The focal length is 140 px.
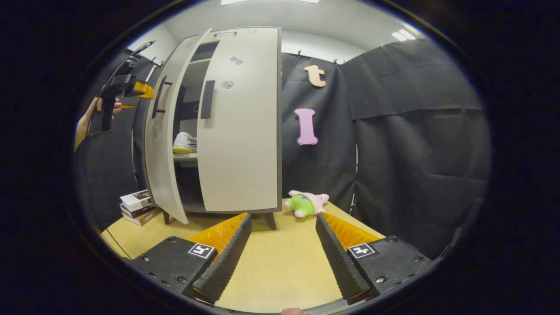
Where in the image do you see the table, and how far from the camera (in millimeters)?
(280, 267), 264 millimeters

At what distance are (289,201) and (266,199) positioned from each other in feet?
0.666

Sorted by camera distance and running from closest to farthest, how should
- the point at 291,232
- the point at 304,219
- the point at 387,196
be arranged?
1. the point at 291,232
2. the point at 304,219
3. the point at 387,196

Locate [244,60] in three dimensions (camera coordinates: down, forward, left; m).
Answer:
(-0.355, 0.315, 0.111)

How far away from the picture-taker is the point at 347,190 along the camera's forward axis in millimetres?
946

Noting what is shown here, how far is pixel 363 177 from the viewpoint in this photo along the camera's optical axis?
0.852 m

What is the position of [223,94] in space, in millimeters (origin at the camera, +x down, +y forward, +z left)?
(-208, 320, 157)

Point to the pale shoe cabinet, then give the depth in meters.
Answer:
(238,131), 0.351 meters

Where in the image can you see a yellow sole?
[183, 150]

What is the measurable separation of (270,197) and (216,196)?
161 millimetres

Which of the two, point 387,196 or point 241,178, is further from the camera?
point 387,196

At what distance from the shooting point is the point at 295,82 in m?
0.788

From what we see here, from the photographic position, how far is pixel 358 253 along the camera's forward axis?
59 mm

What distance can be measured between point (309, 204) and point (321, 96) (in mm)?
771

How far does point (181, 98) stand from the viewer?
0.465m

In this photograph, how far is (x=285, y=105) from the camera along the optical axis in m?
0.789

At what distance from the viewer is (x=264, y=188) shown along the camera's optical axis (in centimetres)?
39.5

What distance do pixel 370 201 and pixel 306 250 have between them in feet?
2.351

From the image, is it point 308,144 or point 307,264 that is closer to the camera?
point 307,264

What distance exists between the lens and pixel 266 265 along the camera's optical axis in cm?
26.7
